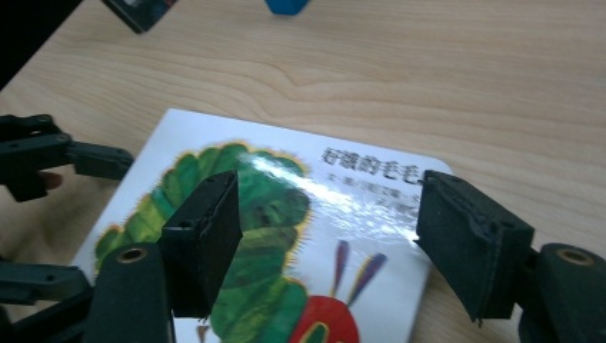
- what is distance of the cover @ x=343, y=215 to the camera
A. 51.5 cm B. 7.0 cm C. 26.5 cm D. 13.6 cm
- D. 13.6 cm
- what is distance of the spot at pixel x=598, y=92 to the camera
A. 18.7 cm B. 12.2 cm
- B. 12.2 cm
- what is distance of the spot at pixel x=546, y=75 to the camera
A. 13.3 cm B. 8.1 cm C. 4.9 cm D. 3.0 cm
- A. 13.3 cm
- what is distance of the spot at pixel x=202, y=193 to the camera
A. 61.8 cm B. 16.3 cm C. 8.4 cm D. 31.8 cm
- C. 8.4 cm
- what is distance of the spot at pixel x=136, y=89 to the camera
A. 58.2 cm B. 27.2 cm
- B. 27.2 cm
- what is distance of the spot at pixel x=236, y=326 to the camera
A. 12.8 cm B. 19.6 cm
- A. 12.8 cm
